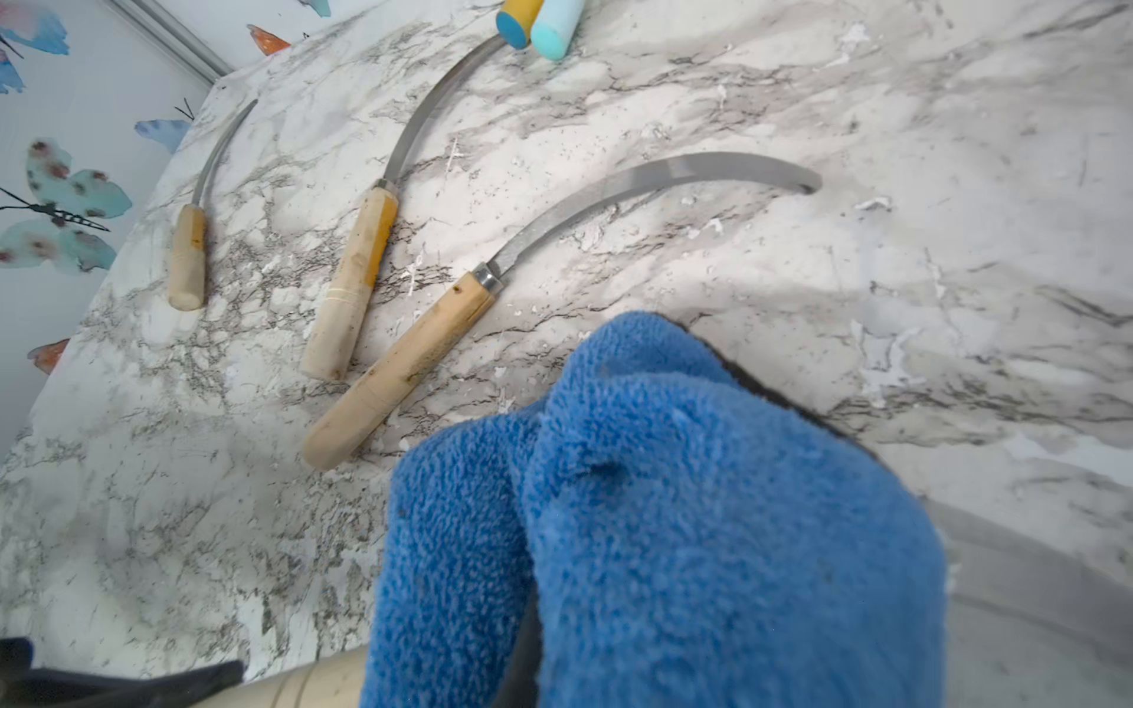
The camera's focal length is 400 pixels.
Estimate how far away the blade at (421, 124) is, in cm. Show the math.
True span ≈ 12.8 cm
Endpoints: (384, 173), (490, 37)
Span in the image = √((490 − 384)² + (173 − 37)²) = 172 px
Depth = focal length × true span ÷ span in the image = 400 × 12.8 ÷ 172 = 29.8 cm
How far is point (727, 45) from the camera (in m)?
0.218
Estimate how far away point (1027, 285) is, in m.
0.133
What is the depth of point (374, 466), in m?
0.216
